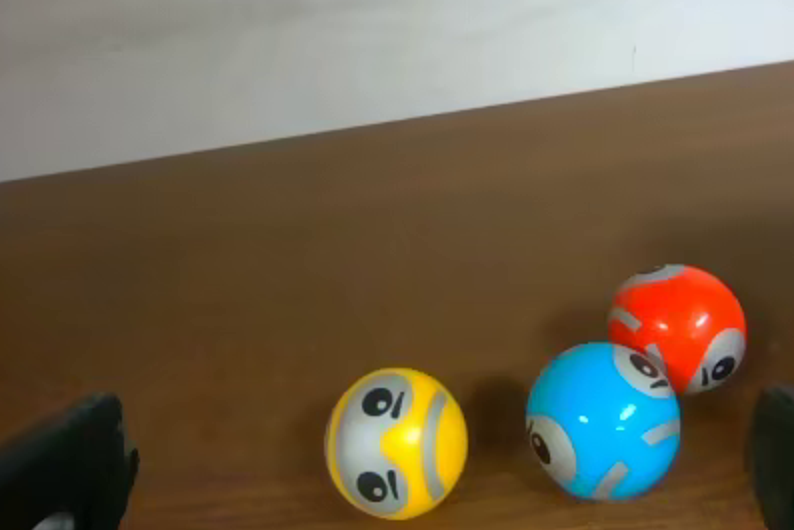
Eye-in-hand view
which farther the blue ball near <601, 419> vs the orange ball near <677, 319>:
orange ball
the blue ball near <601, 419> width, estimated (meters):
0.056
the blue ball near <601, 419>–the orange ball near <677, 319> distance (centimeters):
6.4
